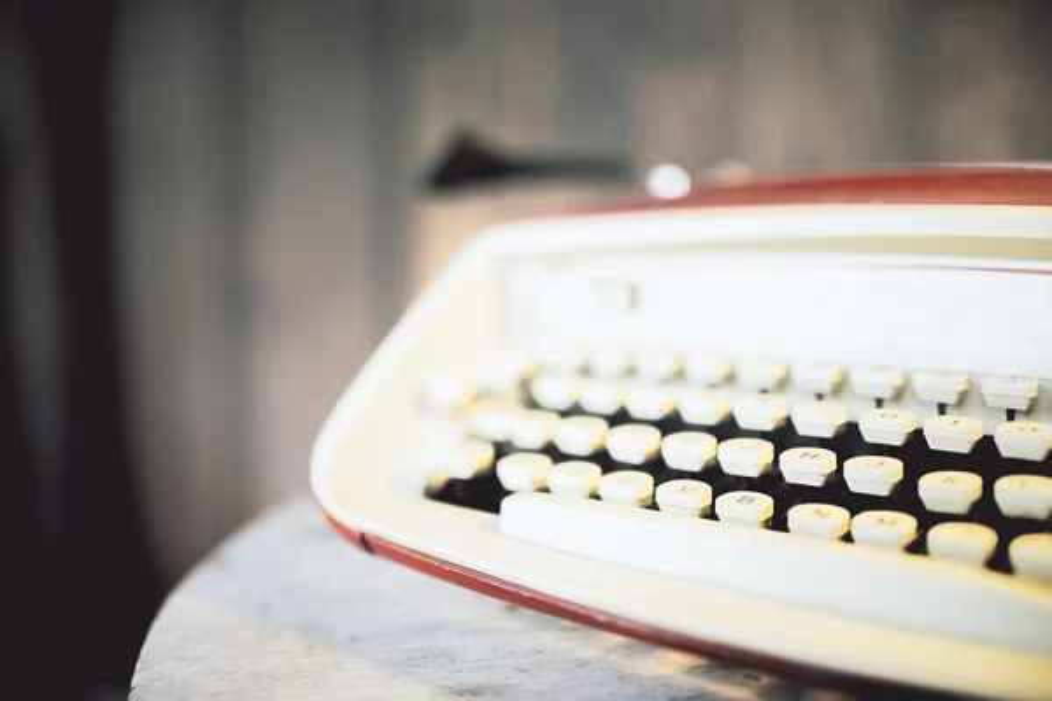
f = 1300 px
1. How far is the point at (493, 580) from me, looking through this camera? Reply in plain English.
That's 0.300 m.
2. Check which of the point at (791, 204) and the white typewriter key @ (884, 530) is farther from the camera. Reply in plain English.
That would be the point at (791, 204).
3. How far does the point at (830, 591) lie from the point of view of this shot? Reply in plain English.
It's 0.270 m away.
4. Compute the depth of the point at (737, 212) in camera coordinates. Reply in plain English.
That's 0.350 m.
